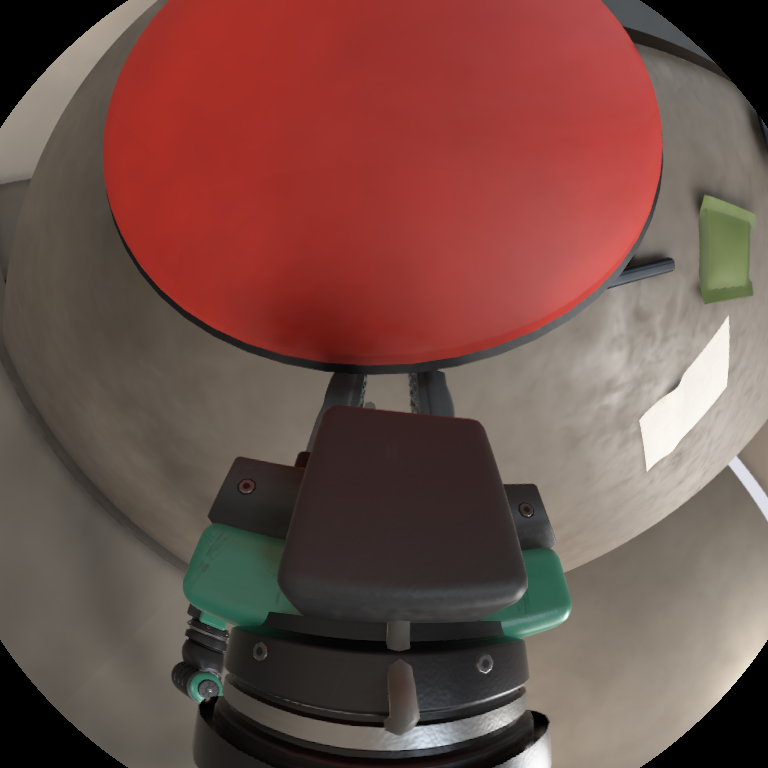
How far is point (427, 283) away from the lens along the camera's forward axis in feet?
0.195

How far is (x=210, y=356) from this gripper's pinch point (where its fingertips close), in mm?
141

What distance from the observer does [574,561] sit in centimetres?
40.2

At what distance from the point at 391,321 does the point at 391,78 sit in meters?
0.060

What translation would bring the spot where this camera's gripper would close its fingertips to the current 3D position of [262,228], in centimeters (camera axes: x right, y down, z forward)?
(-3.2, -1.4, -11.4)

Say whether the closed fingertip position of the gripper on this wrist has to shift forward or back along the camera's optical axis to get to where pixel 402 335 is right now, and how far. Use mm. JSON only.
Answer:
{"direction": "back", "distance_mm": 99}

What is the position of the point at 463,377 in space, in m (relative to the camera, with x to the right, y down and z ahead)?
(0.056, -0.005, 0.192)

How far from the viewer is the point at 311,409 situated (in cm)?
21.0

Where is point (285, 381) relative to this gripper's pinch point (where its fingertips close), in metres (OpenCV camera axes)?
(-0.077, 0.020, 0.030)

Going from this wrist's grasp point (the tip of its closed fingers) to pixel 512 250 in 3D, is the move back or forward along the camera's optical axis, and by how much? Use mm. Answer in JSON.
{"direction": "back", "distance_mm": 113}

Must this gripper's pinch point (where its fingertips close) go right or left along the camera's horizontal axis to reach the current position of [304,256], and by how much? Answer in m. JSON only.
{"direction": "left", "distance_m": 0.022}

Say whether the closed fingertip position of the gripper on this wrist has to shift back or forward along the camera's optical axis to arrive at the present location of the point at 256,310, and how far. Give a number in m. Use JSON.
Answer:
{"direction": "back", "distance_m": 0.103}

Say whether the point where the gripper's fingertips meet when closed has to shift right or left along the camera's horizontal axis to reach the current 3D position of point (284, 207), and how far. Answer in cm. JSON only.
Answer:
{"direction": "left", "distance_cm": 2.6}

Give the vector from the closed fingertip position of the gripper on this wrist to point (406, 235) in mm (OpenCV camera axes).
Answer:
(1, -10, -113)

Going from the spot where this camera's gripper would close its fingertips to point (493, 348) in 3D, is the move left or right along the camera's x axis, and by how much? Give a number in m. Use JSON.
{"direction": "right", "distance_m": 0.029}

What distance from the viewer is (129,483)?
31.0 centimetres

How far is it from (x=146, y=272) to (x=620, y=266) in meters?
0.156

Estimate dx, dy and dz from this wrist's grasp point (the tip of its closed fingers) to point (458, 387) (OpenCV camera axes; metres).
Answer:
(0.050, 0.025, 0.029)

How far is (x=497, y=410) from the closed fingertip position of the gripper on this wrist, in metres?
0.103
